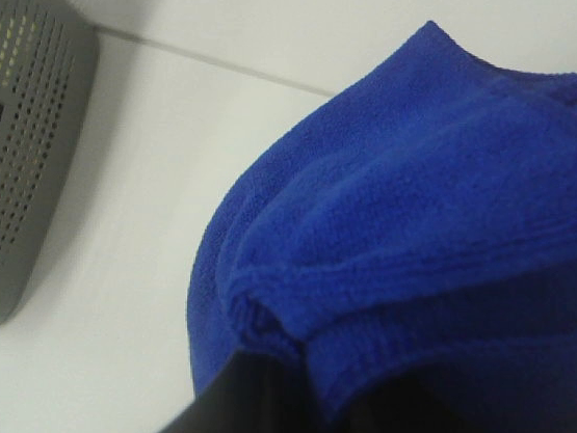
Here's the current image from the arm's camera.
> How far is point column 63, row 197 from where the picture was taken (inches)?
About 18.6 in.
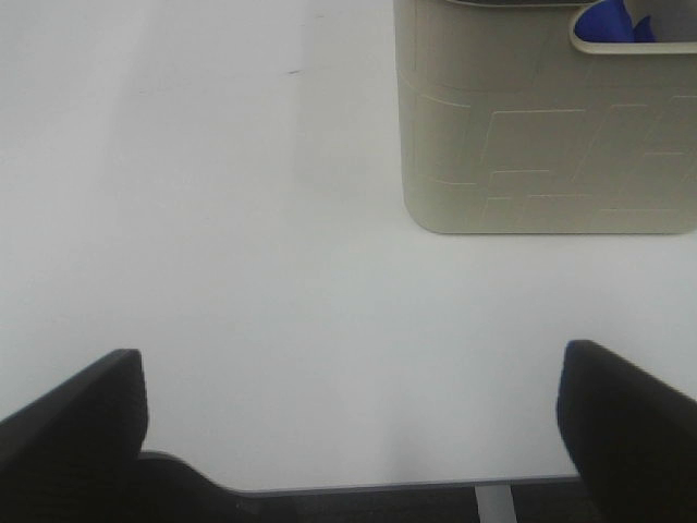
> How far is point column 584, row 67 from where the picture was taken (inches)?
About 9.4 in.
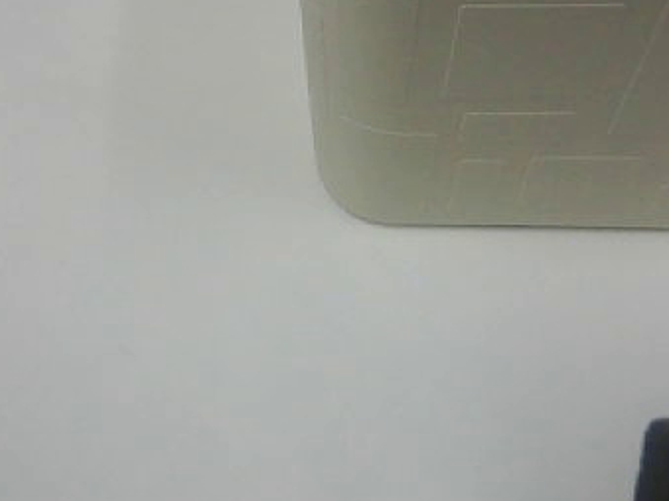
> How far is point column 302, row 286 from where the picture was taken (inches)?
About 14.6 in.
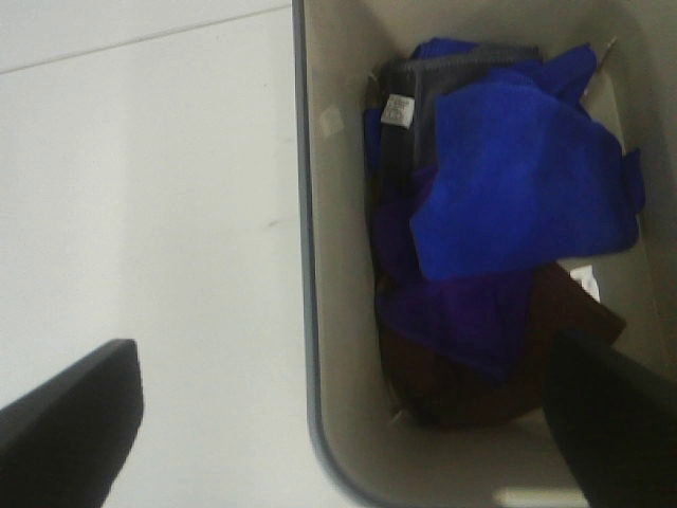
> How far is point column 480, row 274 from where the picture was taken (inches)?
About 11.6 in.
